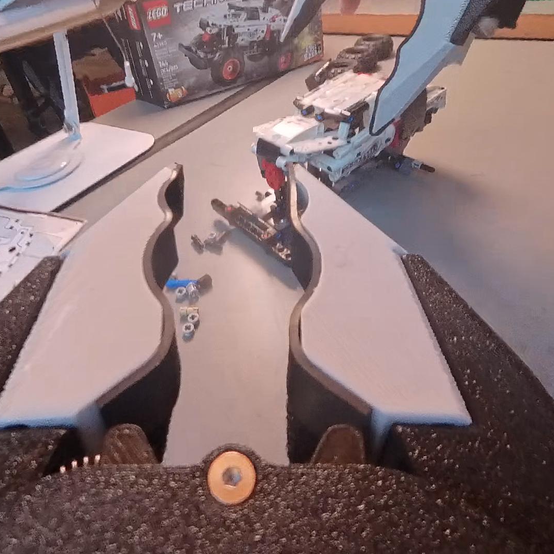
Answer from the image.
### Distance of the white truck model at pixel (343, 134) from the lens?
about 11.4in

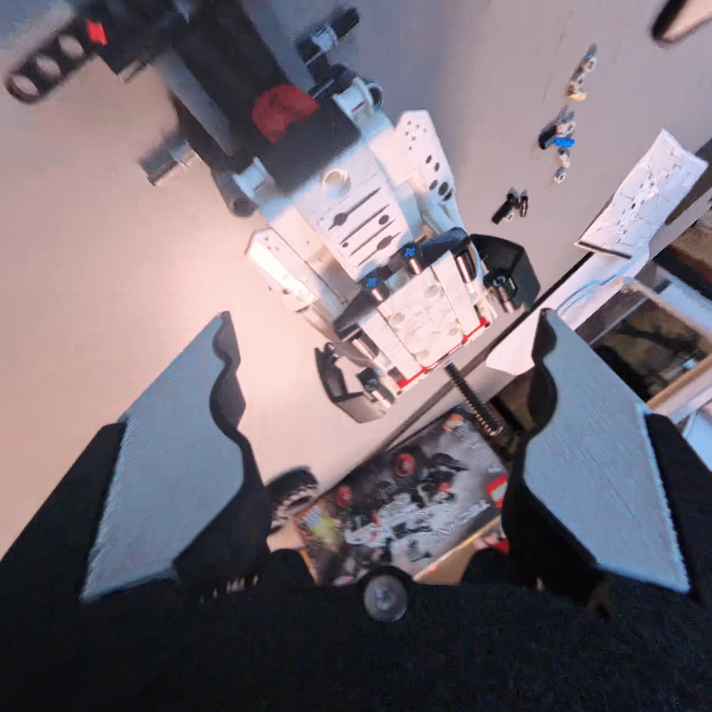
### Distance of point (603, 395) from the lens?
about 3.4in

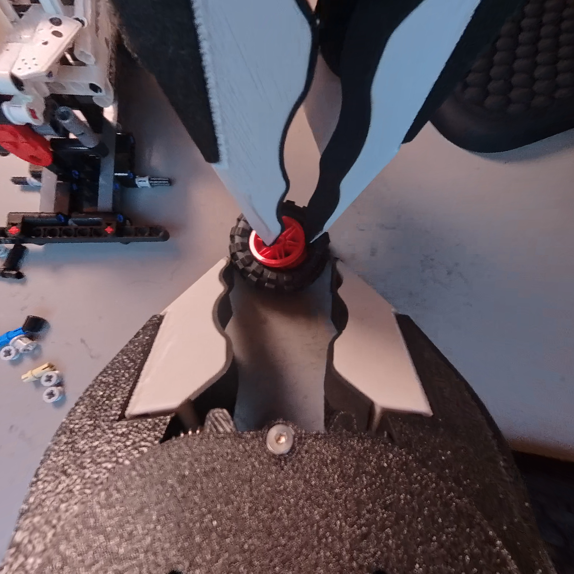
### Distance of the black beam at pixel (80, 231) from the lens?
about 5.4in

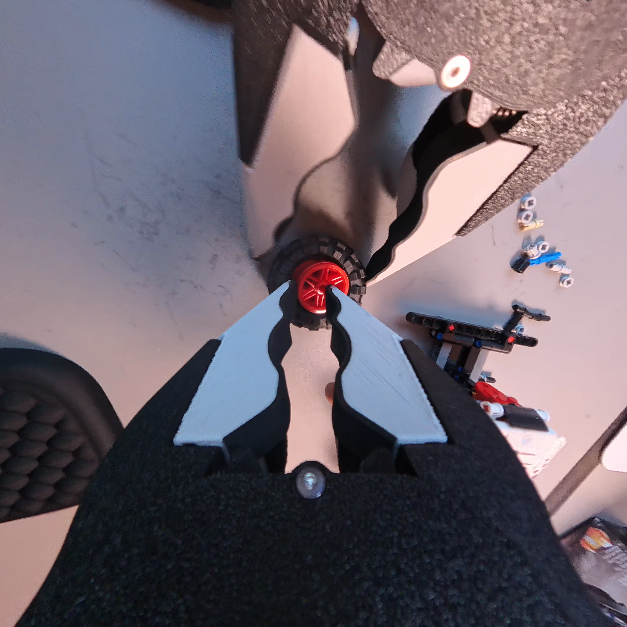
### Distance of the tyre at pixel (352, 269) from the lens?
about 6.0in

